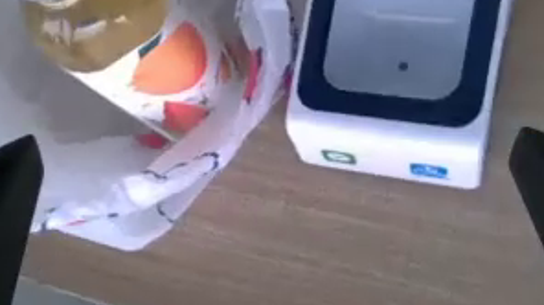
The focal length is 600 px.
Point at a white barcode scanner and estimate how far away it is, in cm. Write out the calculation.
Position in the image: (408, 2)
Edge pixels: (304, 29), (498, 61)
Size in pixels = √((498 - 304)² + (61 - 29)²) = 197 px
Physical size ≈ 9.1 cm
Depth = focal length · physical size / size in pixels = 600 · 9.1 / 197 = 27.7 cm
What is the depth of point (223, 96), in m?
0.317
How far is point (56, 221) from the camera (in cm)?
29.0
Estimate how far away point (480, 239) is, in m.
0.305
